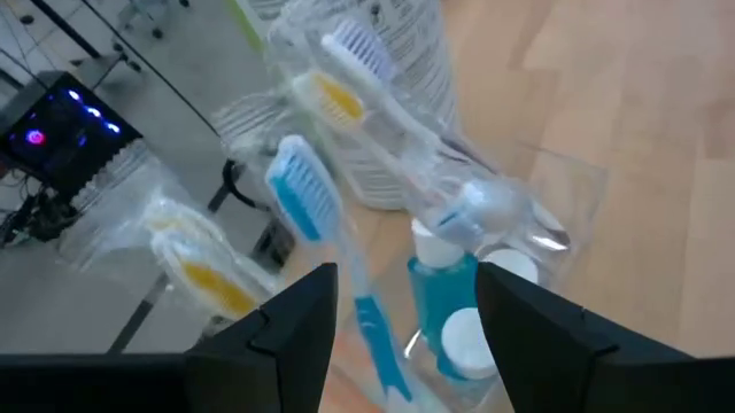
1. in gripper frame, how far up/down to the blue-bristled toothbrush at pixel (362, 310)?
It's 0.028 meters down.
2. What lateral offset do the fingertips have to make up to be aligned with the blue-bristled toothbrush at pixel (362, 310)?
It's 0.013 meters to the left.
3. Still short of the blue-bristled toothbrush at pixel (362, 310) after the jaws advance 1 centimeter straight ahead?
Yes.
